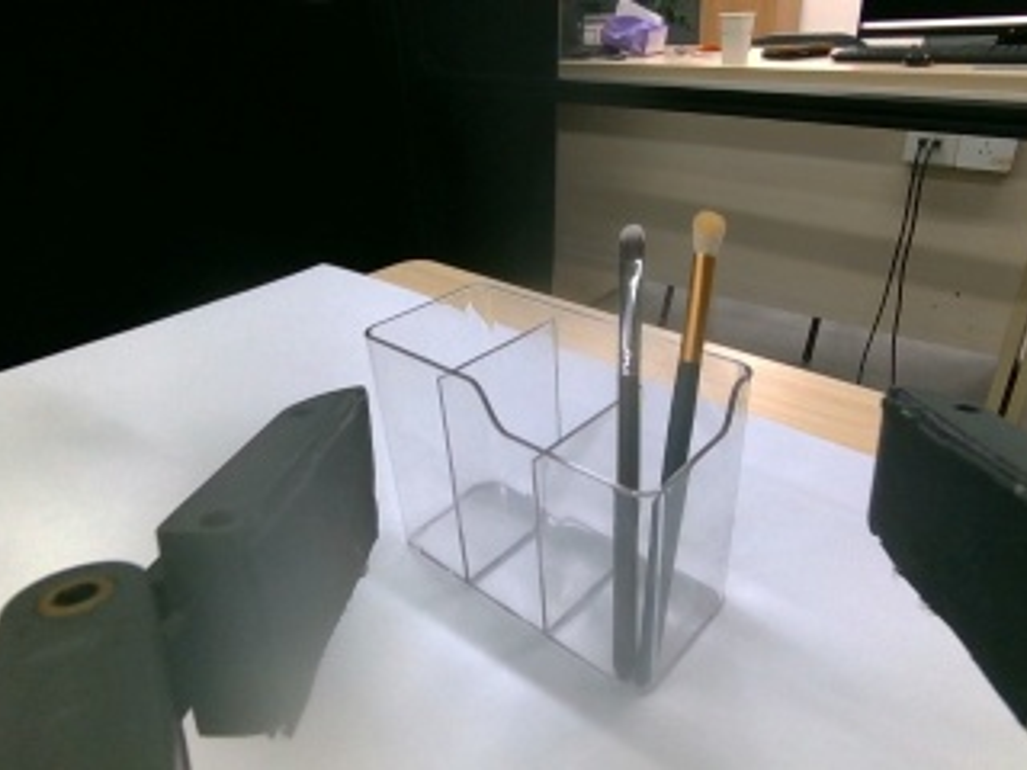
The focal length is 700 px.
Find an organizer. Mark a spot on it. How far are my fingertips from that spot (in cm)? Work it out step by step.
Where the fingertips would meet: at (618, 436), depth: about 11.2 cm
Organizer: at (595, 553), depth: about 21.3 cm
Forward = object depth - fingertip depth = 21.3 - 11.2 = 10.1 cm
Right of the fingertips: about 0.1 cm
Down from the fingertips: about 4.3 cm
Straight-line distance = sqrt(forward^2 + right^2 + down^2) = sqrt(10.1^2 + 0.1^2 + 4.3^2) = 11.0 cm
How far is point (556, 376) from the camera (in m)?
0.274
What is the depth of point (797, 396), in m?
0.432
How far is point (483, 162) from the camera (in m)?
1.419
